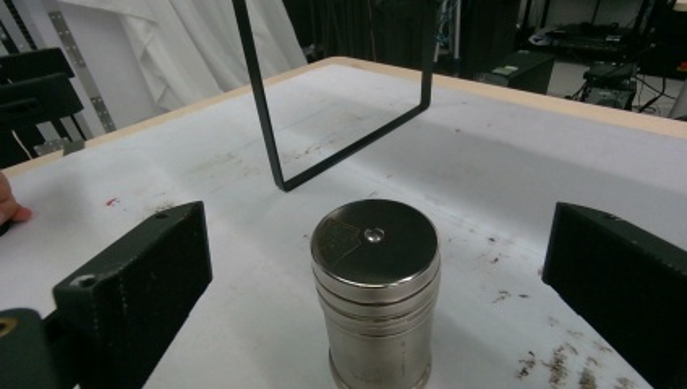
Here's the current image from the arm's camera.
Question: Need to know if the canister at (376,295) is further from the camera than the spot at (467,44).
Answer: No

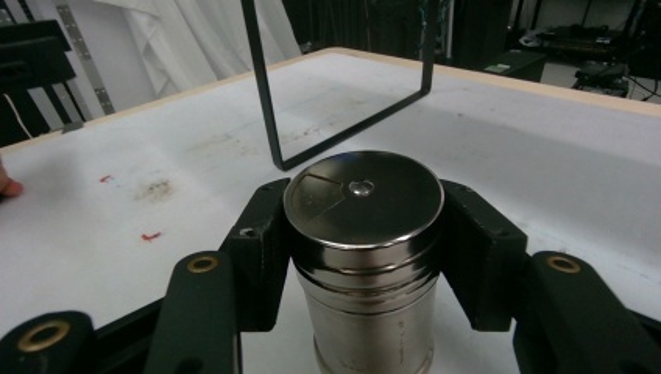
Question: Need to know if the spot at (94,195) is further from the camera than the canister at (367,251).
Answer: Yes

